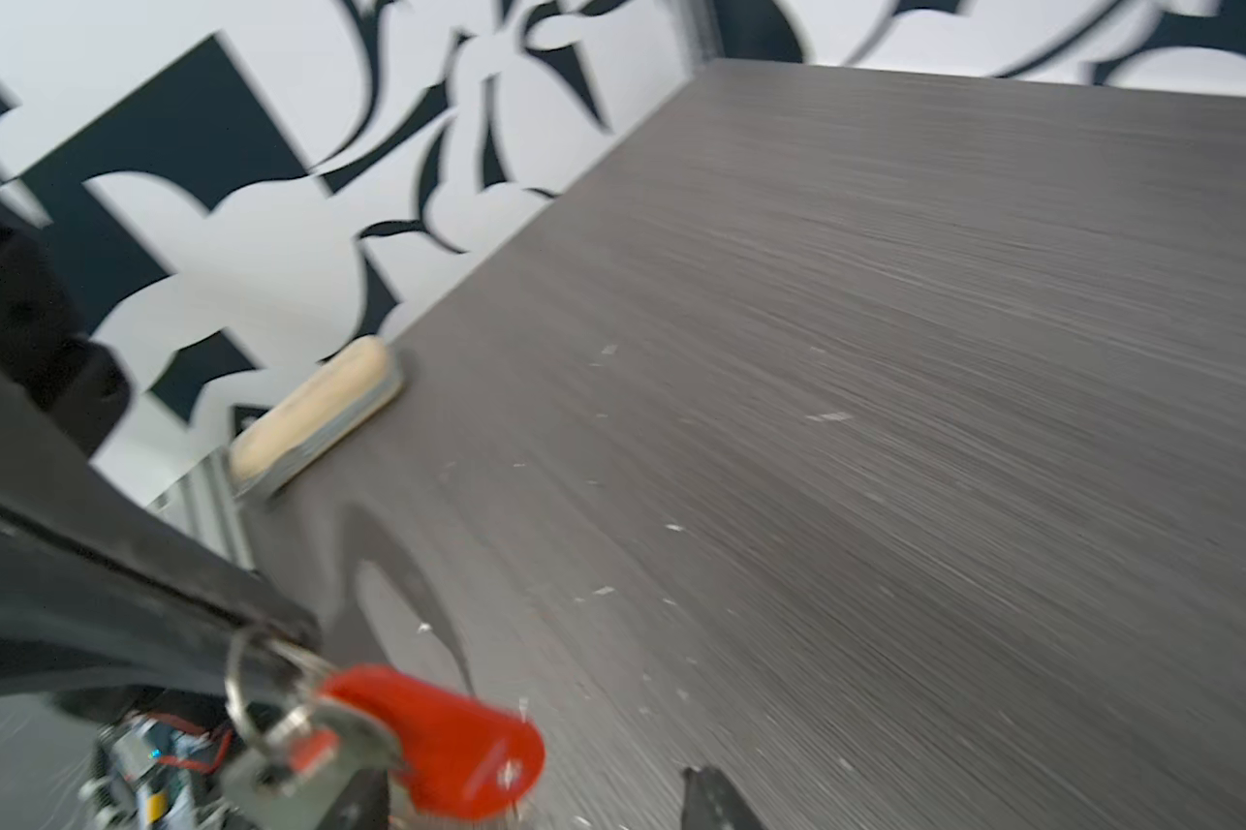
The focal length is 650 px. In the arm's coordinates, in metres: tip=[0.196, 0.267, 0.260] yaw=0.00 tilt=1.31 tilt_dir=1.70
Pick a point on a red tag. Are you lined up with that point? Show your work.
Red tag: at (448, 746)
Where the gripper would land if lowered straight down: below the image
Offset right in the image ≈ -0.019 m
Offset up in the image ≈ 0.012 m
Image right, in the arm's axes = (cos(yaw), sin(yaw)) = (cos(0.00), sin(0.00)) = (1.000, 0.000)
Image up, in the arm's axes = (-sin(yaw), cos(yaw)) = (0.000, 1.000)
Move = offset right × image right + offset up × image up = -0.019 × (1.000, 0.000) + 0.012 × (0.000, 1.000) = (-0.019, 0.012) m
New position = tip + move = (0.196, 0.267) + (-0.019, 0.012) = (0.177, 0.279) m
Length of the move = √((-0.019)² + 0.012²) = 0.022 m
Lined up (within 0.02 m)? 0.022 ≥ 0.02, so no
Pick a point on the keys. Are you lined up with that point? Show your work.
Keys: at (296, 751)
Where the gripper would land if lowered straight down: below the image
Offset right in the image ≈ -0.033 m
Offset up in the image ≈ 0.007 m
Image right, in the arm's axes = (cos(yaw), sin(yaw)) = (cos(0.00), sin(0.00)) = (1.000, 0.000)
Image up, in the arm's axes = (-sin(yaw), cos(yaw)) = (0.000, 1.000)
Move = offset right × image right + offset up × image up = -0.033 × (1.000, 0.000) + 0.007 × (0.000, 1.000) = (-0.033, 0.007) m
New position = tip + move = (0.196, 0.267) + (-0.033, 0.007) = (0.163, 0.274) m
Length of the move = √((-0.033)² + 0.007²) = 0.034 m
Lined up (within 0.02 m)? 0.034 ≥ 0.02, so no
